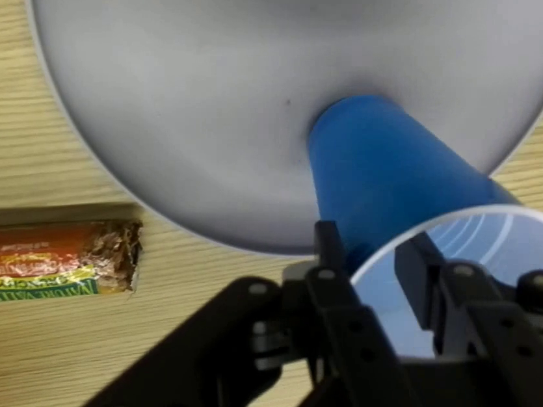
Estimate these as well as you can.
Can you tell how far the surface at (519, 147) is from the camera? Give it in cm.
Estimated at 26.8 centimeters.
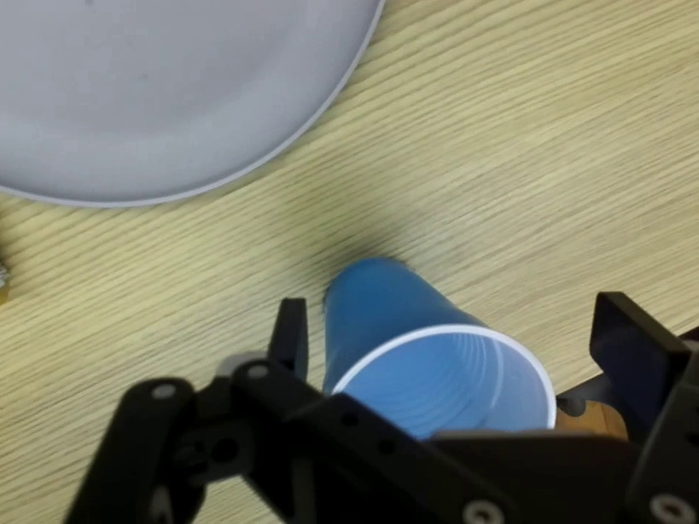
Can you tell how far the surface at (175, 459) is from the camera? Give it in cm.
Estimated at 10.0 centimeters.
